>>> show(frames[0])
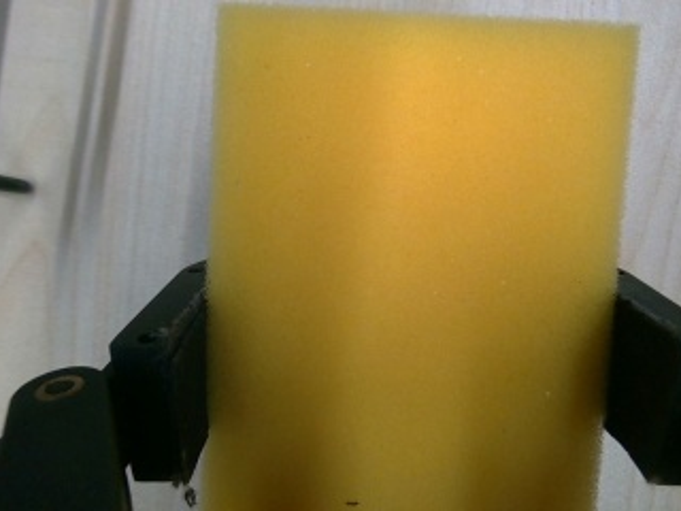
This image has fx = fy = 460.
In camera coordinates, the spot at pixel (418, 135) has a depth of 6.8 centimetres.
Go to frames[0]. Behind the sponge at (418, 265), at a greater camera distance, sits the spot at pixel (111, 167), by 6.6 centimetres.
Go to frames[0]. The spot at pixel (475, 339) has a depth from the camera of 7.3 centimetres.
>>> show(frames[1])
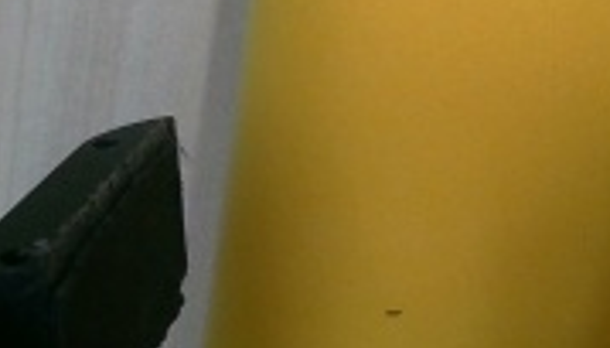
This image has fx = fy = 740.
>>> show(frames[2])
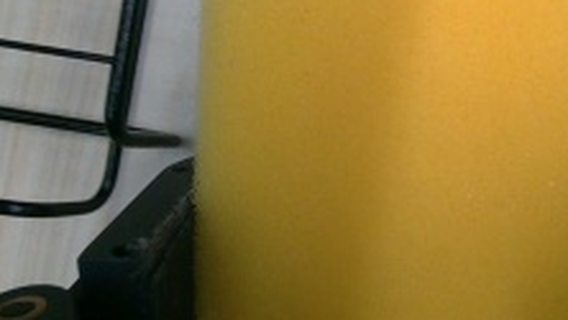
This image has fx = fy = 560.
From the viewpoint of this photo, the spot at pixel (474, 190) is 6.9 centimetres away.
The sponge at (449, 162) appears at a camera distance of 6.9 centimetres.
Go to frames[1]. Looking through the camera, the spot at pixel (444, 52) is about 10.4 centimetres away.
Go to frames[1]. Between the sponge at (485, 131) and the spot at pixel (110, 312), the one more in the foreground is the spot at pixel (110, 312).
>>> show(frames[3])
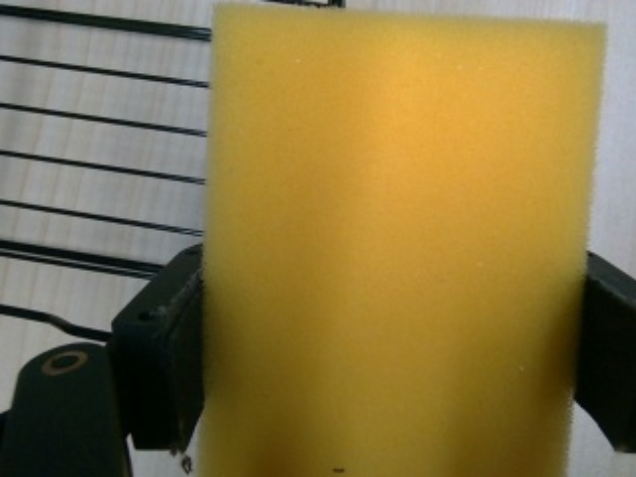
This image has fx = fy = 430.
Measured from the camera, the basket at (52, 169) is 19.8 centimetres away.
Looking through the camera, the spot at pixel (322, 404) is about 7.5 centimetres away.
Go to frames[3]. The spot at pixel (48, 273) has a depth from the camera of 19.5 centimetres.
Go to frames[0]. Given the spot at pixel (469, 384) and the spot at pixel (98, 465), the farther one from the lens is the spot at pixel (469, 384).
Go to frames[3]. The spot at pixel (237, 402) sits 7.8 centimetres from the camera.
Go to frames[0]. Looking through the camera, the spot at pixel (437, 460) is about 7.6 centimetres away.
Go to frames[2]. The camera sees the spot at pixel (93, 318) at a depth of 7.2 centimetres.
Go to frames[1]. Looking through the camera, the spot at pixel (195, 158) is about 14.6 centimetres away.
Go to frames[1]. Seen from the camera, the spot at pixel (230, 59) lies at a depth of 14.4 centimetres.
